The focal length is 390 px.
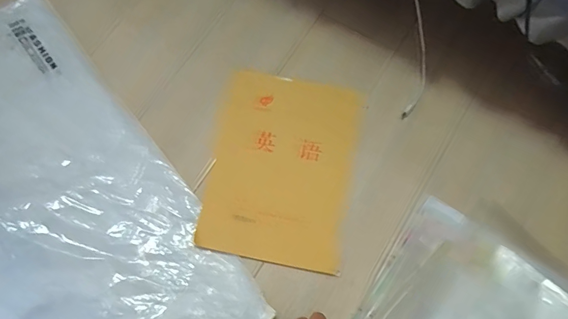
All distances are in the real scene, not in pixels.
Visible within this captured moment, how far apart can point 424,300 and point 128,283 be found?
0.362 meters

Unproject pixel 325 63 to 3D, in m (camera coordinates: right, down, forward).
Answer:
(0.063, -0.146, 0.593)

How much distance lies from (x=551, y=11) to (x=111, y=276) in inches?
22.48

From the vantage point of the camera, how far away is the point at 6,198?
475 mm

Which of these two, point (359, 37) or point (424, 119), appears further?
point (359, 37)

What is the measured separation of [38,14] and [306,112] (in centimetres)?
44.4

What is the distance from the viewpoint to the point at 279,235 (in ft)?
1.652

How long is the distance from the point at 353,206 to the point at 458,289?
6.34 inches

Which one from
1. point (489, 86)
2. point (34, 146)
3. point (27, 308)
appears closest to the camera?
point (27, 308)

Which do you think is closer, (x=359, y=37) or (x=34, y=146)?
(x=34, y=146)

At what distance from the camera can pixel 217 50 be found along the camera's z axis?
595 millimetres

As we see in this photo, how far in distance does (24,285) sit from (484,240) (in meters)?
0.572

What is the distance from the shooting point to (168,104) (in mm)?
563

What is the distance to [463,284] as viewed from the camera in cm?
46.8

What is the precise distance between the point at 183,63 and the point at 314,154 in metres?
0.241

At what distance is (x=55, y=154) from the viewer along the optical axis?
0.510 m

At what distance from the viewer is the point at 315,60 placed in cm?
59.3

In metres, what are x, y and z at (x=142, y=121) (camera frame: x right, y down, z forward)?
(-0.202, -0.054, 0.553)

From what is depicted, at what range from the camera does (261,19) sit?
0.609 m

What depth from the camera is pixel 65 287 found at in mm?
463

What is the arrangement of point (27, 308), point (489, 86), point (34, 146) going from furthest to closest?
point (489, 86) → point (34, 146) → point (27, 308)

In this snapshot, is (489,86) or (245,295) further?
(489,86)

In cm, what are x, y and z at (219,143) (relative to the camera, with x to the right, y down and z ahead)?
(-8.9, -2.2, 53.9)
